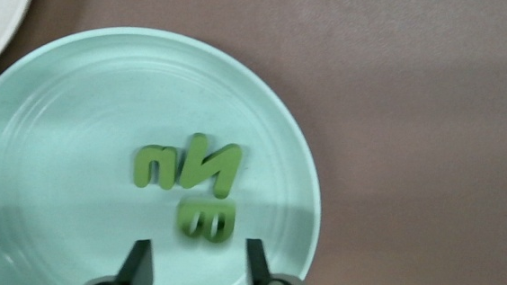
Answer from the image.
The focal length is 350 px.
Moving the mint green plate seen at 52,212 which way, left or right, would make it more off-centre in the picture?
left
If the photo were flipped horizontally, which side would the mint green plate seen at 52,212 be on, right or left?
right
